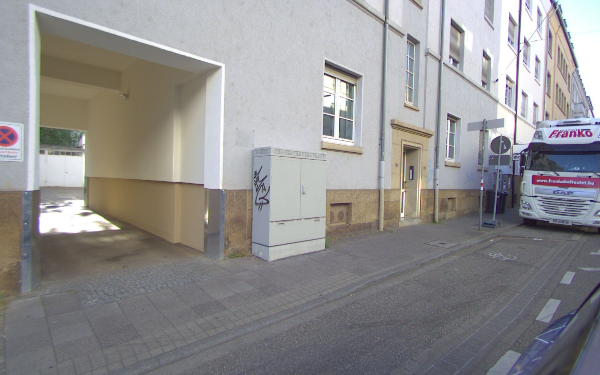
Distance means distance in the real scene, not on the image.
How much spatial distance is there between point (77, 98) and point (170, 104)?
8.66m

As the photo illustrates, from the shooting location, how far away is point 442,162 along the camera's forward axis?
11.1 meters

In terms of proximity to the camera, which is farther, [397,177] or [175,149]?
[397,177]

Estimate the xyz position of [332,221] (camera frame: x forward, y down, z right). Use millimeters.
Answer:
(7263, 843, 848)

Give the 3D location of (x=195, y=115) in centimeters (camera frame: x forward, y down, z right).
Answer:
(573, -122, -185)

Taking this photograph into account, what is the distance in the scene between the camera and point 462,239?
7475 millimetres

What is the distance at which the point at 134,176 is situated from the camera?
26.3ft

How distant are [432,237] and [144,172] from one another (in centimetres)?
715

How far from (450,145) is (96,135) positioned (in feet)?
43.9

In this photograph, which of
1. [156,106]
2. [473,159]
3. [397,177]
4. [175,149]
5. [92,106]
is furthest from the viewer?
[473,159]

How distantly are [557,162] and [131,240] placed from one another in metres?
12.9

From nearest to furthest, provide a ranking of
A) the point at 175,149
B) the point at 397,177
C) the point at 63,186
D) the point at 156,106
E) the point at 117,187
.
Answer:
the point at 175,149 < the point at 156,106 < the point at 397,177 < the point at 117,187 < the point at 63,186

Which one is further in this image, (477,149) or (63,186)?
(63,186)

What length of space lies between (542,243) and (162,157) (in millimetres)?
9252

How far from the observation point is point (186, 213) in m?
6.21

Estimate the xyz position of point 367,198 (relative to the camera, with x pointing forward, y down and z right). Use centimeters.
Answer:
(795, 37, 184)

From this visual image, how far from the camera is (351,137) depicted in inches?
303

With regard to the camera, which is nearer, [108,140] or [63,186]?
[108,140]

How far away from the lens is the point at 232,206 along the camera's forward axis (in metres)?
5.24

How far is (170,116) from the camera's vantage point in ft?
20.7

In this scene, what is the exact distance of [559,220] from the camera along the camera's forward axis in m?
10.2

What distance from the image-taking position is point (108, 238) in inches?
253

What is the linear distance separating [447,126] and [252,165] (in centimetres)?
866
